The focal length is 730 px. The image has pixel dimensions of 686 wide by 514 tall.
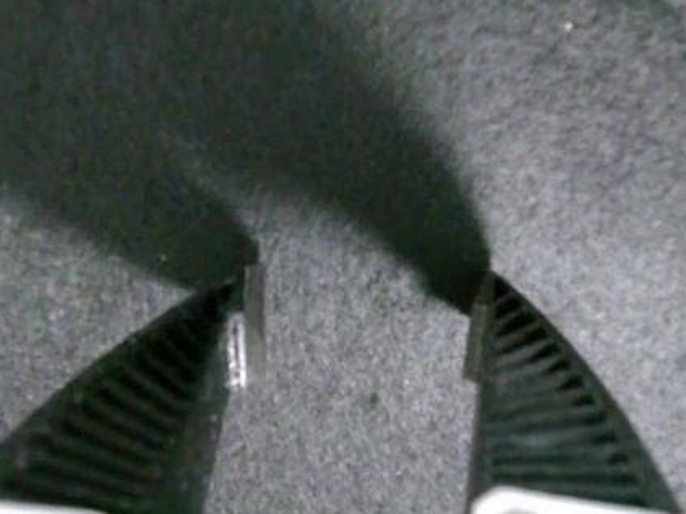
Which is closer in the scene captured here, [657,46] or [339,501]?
[657,46]

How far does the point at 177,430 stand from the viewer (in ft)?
0.299

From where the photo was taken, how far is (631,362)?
133mm

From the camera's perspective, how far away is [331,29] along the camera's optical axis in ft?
0.347

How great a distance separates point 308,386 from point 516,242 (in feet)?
0.145

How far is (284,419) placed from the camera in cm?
13.5

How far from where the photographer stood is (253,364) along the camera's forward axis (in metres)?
0.122

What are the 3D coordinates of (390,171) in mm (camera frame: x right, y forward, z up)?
(7, 116, 14)

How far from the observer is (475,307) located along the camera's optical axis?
0.120m

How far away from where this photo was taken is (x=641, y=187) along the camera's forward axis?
0.118 meters

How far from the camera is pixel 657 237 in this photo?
0.122 m

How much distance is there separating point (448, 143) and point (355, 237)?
0.021m

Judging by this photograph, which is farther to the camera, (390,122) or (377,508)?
(377,508)

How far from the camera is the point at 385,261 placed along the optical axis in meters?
0.122

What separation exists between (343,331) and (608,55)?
0.201 ft

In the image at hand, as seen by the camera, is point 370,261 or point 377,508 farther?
point 377,508

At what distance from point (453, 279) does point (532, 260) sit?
1.3cm

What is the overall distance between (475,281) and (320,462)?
1.81 inches

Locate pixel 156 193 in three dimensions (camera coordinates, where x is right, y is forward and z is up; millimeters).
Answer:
(-30, 116, 10)

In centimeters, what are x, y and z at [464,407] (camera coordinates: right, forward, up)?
(2.2, 13.5, -2.7)

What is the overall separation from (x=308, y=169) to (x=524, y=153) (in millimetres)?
34
